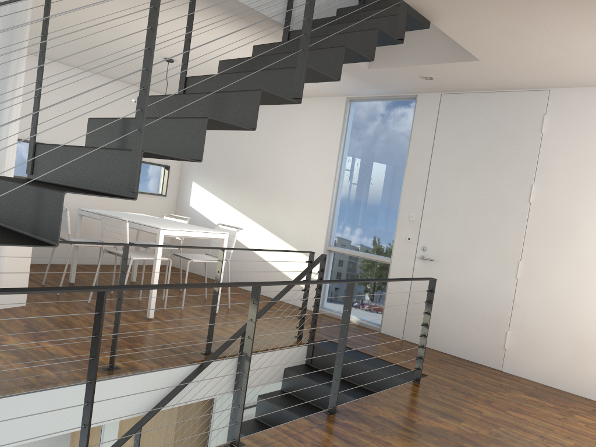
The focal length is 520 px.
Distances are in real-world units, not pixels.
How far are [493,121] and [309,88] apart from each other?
1788 millimetres

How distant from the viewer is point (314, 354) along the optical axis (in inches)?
158

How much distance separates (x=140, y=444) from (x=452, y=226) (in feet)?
10.1

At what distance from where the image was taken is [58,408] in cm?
260

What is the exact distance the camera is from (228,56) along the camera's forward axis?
4.30m

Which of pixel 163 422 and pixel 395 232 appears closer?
pixel 163 422

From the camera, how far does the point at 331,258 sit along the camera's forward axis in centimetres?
530

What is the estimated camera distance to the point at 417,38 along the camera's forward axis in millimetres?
3819

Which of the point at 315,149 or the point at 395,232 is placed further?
the point at 315,149

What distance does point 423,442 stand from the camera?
2521 mm

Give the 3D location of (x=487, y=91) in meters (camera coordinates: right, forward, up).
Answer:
(1.55, 4.22, 1.19)

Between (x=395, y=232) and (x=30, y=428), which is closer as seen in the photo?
(x=30, y=428)

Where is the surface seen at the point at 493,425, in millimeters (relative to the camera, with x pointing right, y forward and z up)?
(1092, 2876, -1049)

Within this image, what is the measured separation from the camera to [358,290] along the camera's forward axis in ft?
16.6

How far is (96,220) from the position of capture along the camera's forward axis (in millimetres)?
6128

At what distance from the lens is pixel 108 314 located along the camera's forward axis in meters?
4.05

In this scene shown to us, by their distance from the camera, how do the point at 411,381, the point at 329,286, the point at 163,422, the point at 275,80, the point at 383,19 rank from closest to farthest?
the point at 275,80 < the point at 383,19 < the point at 411,381 < the point at 163,422 < the point at 329,286

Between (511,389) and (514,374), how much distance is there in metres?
0.43

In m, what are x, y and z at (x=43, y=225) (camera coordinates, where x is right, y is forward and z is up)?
(-0.80, 1.62, 0.04)

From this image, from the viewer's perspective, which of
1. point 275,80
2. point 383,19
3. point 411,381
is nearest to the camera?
point 275,80

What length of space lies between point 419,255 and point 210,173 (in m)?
3.07

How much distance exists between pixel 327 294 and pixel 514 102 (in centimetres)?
250

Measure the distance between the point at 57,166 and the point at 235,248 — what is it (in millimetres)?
1474
